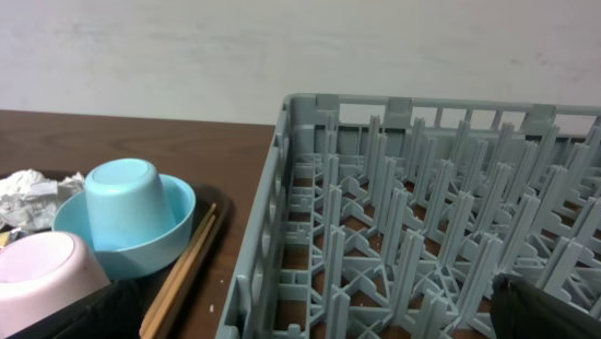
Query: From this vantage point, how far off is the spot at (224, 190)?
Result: 16.9 inches
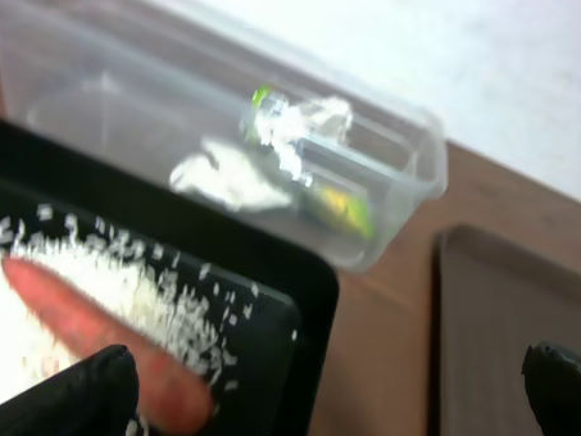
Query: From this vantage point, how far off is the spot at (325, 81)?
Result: 14.2 inches
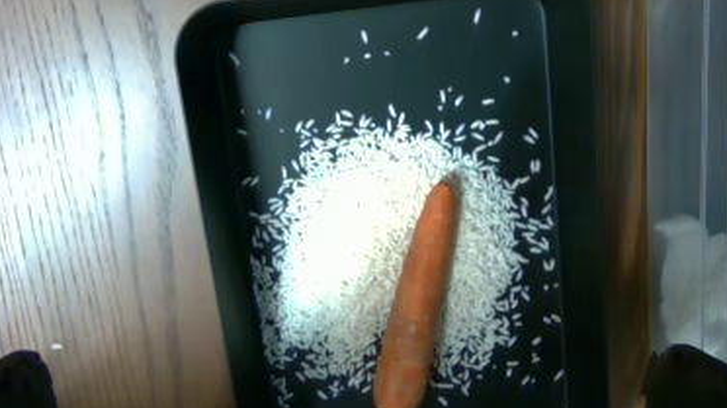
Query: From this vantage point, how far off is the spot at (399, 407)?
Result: 13.7 inches
